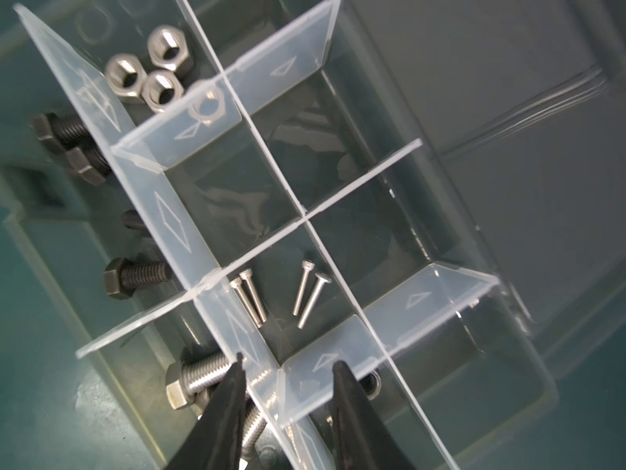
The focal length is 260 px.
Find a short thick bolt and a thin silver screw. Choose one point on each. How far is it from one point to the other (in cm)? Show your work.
Short thick bolt: pixel (125, 276), depth ≈ 16.4 cm
Thin silver screw: pixel (235, 282), depth ≈ 17.6 cm
Offset across the image ≈ 6.6 cm
Depth offset = 17.6 - 16.4 = 1.2 cm
Total distance = √(offset across the image² + depth offset²) = √(6.6² + 1.2²) = 6.7 cm
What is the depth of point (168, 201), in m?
0.158
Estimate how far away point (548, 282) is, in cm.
18.7
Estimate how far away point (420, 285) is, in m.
0.166
